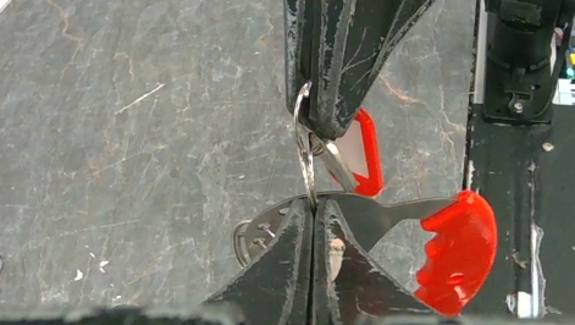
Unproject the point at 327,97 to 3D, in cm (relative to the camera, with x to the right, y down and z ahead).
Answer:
(1.0, -1.5, 12.4)

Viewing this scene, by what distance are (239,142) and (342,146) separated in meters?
0.452

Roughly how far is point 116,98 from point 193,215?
0.705 feet

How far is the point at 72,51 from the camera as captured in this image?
0.735 metres

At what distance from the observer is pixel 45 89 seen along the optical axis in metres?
0.697

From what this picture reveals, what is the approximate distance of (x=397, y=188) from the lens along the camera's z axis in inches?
20.43

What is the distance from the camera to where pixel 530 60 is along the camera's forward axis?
1.797 feet

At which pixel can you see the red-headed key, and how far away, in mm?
[452, 246], 176 mm

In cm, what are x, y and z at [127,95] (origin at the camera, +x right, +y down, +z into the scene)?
(-19.7, -8.3, 66.4)

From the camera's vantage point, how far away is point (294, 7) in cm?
11.9

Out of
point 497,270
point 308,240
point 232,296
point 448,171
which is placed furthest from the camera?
point 448,171

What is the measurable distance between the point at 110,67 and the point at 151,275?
31.6cm

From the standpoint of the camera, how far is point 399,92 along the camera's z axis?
1.940 feet

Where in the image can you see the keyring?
(298, 127)

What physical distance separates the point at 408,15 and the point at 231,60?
1.812 feet

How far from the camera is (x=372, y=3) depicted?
4.87 inches

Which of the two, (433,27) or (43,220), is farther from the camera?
(433,27)

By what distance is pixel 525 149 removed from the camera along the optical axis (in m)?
0.516

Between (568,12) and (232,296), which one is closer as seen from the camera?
(232,296)
